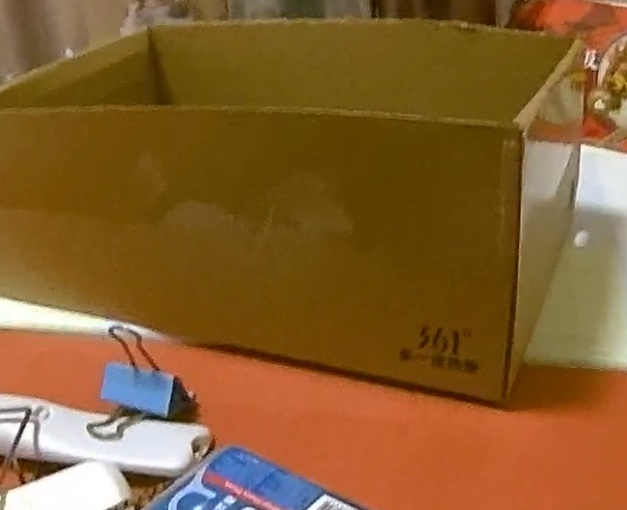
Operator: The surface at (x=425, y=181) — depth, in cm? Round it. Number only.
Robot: 28
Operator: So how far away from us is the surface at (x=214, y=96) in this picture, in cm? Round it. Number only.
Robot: 56
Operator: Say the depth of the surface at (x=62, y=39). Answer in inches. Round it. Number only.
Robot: 67
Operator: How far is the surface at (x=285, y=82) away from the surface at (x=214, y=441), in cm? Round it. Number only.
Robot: 30
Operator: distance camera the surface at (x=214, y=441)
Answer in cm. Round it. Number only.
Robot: 32
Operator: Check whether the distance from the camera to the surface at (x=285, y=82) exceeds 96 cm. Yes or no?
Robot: no
